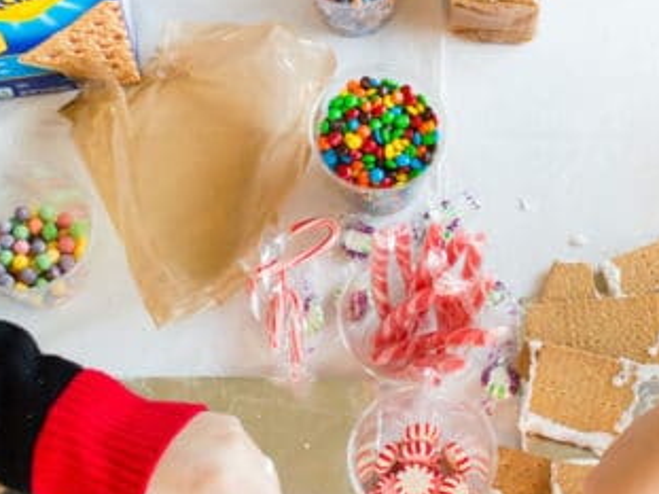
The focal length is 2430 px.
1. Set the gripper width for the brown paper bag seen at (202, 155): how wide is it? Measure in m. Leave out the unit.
0.18
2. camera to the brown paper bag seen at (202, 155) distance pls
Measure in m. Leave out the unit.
1.83
